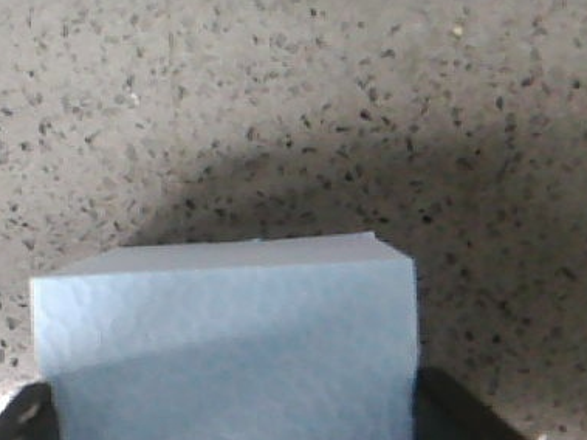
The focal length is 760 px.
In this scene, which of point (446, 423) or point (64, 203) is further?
point (64, 203)

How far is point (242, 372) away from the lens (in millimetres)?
117

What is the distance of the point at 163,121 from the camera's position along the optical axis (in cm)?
17.7

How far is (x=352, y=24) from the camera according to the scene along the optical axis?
0.580 ft

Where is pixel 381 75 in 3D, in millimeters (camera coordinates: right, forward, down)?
(20, 177, -33)

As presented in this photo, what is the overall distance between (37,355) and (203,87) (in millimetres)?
82

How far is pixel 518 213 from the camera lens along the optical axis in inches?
7.04

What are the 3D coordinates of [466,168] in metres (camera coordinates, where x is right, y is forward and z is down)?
(0.039, 0.178, -0.012)

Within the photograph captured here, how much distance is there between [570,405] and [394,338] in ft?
0.27

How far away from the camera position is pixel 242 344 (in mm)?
117

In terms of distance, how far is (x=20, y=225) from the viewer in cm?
17.7

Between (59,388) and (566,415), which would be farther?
(566,415)

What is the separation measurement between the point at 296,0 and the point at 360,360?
0.306 feet

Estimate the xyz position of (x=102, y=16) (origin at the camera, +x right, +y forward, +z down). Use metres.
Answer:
(-0.044, 0.176, -0.048)

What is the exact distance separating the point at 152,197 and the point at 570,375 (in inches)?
4.09

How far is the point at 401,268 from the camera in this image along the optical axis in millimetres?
118

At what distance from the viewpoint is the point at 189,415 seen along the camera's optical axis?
0.12m

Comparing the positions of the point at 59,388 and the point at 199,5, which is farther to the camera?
the point at 199,5

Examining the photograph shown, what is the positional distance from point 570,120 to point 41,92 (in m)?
0.12

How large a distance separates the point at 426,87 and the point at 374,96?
1.2 centimetres

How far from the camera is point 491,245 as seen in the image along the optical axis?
0.18m
